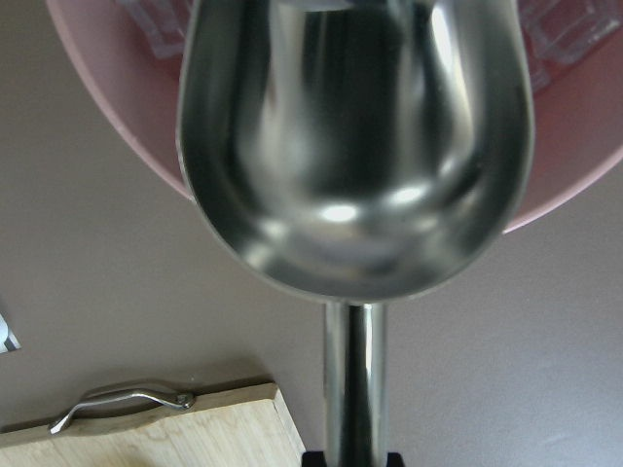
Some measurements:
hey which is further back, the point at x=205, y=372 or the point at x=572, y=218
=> point at x=205, y=372
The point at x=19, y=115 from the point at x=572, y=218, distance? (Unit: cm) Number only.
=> 31.0
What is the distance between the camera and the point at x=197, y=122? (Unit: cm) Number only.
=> 12.5
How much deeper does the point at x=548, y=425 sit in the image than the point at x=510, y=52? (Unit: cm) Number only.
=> 17.9
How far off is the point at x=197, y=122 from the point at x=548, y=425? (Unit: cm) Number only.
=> 30.8
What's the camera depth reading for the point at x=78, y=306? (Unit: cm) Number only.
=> 29.7
